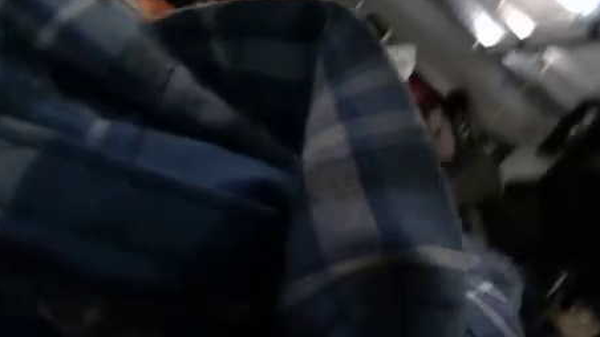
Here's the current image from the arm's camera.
How far off is the spot at pixel x=448, y=121 from the spot at pixel x=446, y=130, in cm? Say it as you would aloud.
Answer: One centimetre
Checking: how far is the spot at pixel x=466, y=143 from the spot at pixel x=531, y=251, in cm? Say it as you would aloud.
Answer: Seven centimetres
Let me know the depth of the spot at pixel x=448, y=121. Report lengths in cm. Say it as you would aloud.
Answer: Twenty-nine centimetres
Depth estimate for the spot at pixel x=446, y=130, please. Report lengths in cm. Say it as you would aloud.
Answer: Twenty-eight centimetres
If I'm looking through this camera, how far away is the spot at pixel x=531, y=251, in cm? Say it as you would aloud.
Answer: Twenty-four centimetres
How far from the spot at pixel x=532, y=232 is the spot at pixel x=490, y=182, in cm? Say it as you would aloud.
Answer: Four centimetres
the camera and the spot at pixel x=466, y=143 less than 20 centimetres apart?
Answer: Nope
Could you estimate how far the spot at pixel x=490, y=182 is from the camera, in cm? Say it as you would aloud.
Answer: Twenty-five centimetres
